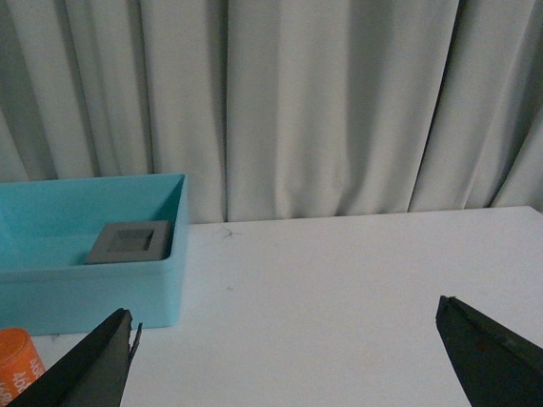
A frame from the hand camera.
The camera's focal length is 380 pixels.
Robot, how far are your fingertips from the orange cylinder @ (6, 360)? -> 30.9 cm
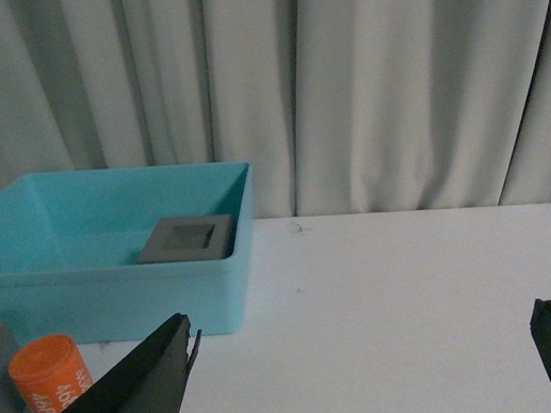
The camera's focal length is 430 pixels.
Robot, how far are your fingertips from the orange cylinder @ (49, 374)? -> 31.0 cm
